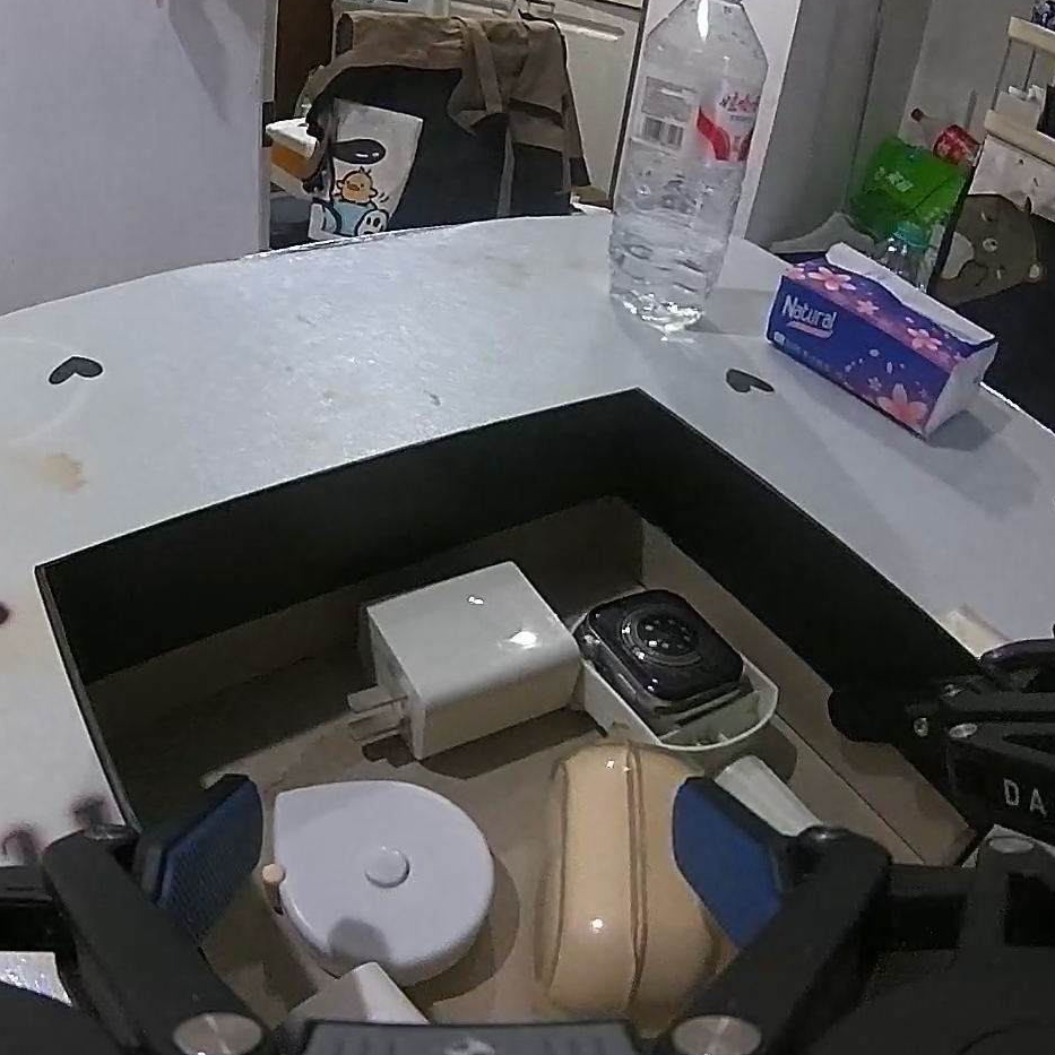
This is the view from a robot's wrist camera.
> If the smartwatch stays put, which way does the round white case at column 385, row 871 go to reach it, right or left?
right
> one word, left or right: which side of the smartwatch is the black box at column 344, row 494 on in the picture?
left
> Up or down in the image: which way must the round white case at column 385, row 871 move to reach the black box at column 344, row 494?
up
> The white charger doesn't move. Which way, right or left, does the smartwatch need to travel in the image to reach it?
left
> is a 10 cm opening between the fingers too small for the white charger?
nope
